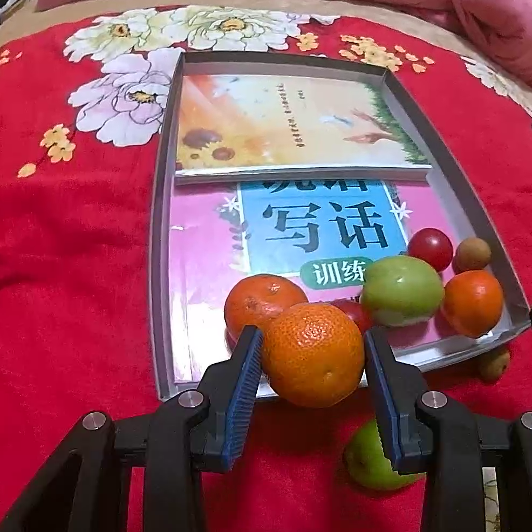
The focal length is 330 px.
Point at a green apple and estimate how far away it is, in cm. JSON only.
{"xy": [402, 291], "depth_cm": 17.0}
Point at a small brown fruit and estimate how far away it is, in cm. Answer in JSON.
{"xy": [493, 362], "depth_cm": 18.5}
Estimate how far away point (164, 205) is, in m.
0.189
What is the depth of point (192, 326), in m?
0.166
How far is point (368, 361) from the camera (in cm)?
10.6
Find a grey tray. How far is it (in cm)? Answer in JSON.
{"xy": [160, 259], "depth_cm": 16.6}
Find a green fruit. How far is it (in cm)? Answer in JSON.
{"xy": [369, 466], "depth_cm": 13.5}
